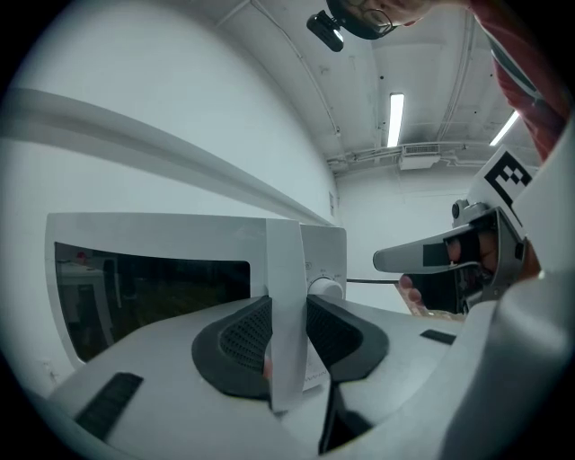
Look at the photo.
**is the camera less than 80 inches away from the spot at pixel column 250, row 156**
yes

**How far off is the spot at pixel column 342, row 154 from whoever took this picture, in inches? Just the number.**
110.1

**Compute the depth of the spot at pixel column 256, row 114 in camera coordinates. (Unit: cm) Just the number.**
98.3

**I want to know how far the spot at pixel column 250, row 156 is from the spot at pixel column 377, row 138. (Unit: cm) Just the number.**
287.6

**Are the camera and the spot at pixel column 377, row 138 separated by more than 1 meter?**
yes

